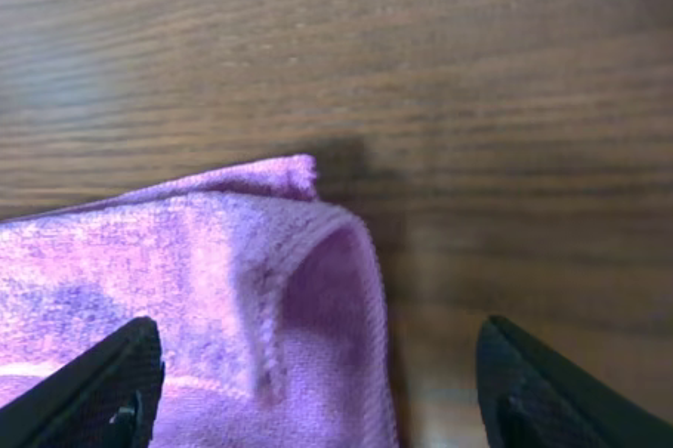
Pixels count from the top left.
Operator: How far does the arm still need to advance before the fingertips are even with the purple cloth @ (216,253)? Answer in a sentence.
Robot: Only counting the approach direction, the purple cloth @ (216,253) is forward of the fingertip plane by 4.6 centimeters.
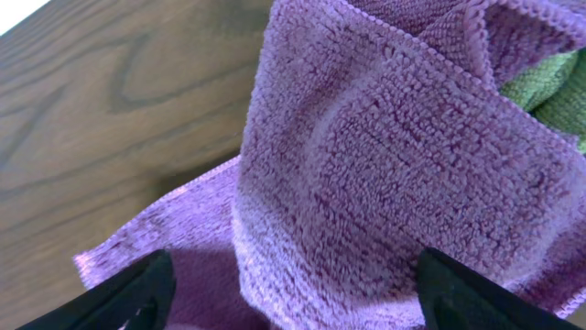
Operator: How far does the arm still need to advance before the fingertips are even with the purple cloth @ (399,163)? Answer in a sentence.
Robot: Only counting the approach direction, the purple cloth @ (399,163) is forward of the fingertip plane by 1.6 centimeters.
